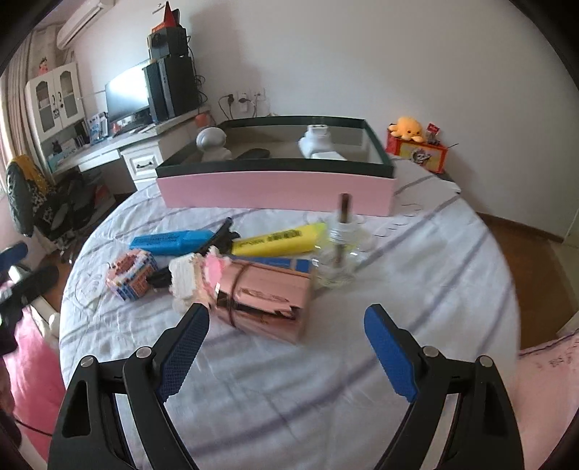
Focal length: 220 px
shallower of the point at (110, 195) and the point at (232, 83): the point at (232, 83)
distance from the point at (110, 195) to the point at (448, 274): 2680 millimetres
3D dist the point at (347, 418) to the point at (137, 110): 1746 millimetres
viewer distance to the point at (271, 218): 233 millimetres
